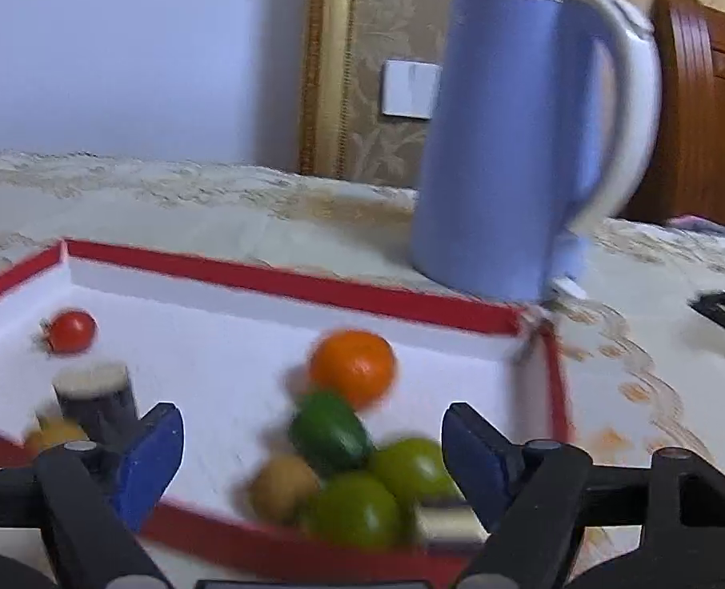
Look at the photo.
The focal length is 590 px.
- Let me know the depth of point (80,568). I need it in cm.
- 5.9 cm
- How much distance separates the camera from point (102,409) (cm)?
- 22.4 cm
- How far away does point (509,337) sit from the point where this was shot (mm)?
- 334 mm
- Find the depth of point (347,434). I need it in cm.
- 22.8 cm
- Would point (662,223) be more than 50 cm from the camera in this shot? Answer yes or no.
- yes
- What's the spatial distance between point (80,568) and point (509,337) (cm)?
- 29.9 cm
